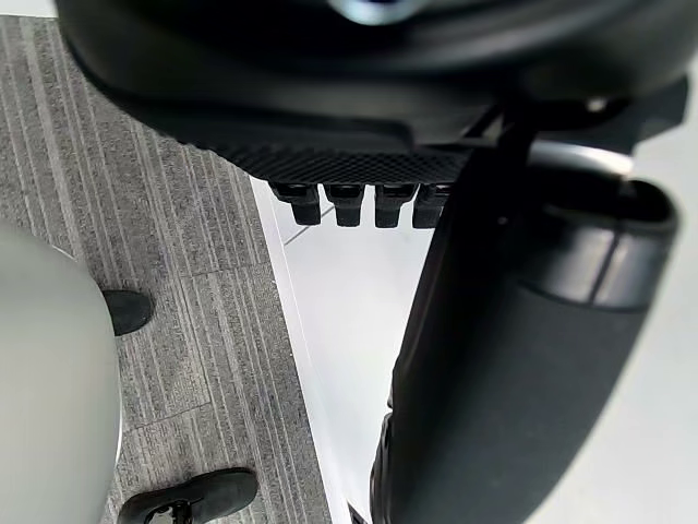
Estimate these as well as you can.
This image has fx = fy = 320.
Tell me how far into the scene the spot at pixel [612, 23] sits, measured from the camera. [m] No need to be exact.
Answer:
Approximately 0.04 m.
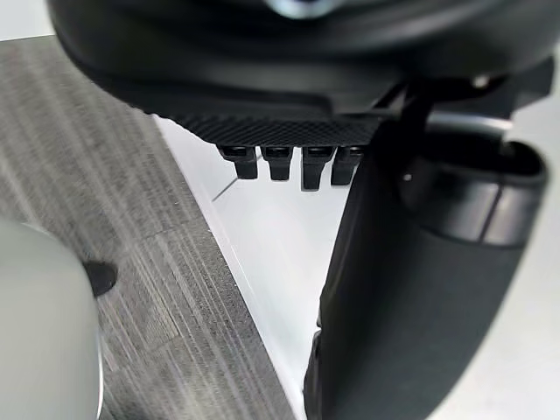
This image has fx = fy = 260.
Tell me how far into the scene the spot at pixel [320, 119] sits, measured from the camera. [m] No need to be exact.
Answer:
Approximately 0.06 m.
